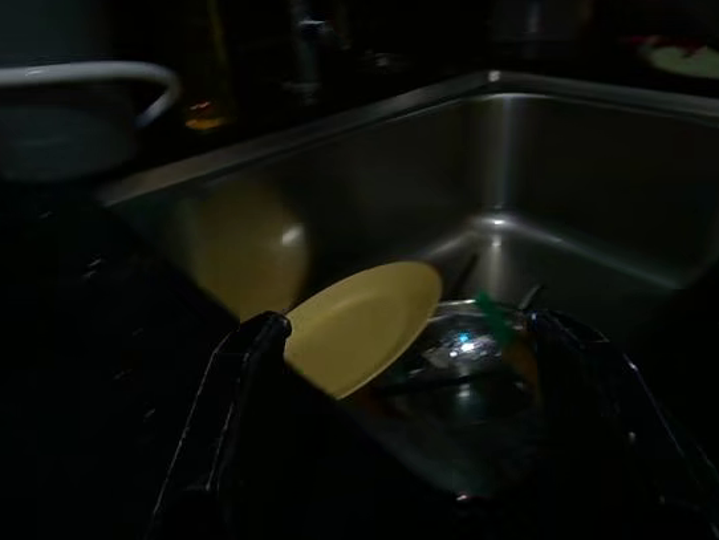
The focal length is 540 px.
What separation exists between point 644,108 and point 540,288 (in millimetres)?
211

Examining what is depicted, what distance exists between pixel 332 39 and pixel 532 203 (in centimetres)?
30.2

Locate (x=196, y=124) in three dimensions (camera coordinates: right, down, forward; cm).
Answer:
(-14.1, -12.7, 47.4)

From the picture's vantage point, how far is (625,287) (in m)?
0.57

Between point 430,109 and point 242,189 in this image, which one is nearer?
point 242,189

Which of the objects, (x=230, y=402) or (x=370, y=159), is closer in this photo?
(x=230, y=402)

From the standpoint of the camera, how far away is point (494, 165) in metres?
0.64

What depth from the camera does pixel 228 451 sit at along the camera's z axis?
7.2 cm

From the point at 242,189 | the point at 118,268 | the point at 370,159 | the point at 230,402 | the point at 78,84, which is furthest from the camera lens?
the point at 370,159

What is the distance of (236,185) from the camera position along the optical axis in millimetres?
463

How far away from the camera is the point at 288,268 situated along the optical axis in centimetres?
53.1

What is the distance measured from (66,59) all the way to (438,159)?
1.242 feet

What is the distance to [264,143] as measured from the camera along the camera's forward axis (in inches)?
19.30

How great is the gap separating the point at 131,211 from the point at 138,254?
132 mm

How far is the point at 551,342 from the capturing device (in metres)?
0.10

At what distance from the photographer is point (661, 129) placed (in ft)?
1.72

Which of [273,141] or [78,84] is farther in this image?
[273,141]

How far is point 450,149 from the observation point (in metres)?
0.61

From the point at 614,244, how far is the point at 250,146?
40.3cm

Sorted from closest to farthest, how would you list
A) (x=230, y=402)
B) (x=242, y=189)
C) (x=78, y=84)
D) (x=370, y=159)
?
(x=230, y=402) → (x=78, y=84) → (x=242, y=189) → (x=370, y=159)

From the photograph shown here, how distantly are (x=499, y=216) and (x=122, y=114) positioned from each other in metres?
0.44

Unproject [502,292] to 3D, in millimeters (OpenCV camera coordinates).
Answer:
(161, 25, 609)

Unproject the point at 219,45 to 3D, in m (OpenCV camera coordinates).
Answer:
(-0.116, -0.186, 0.450)
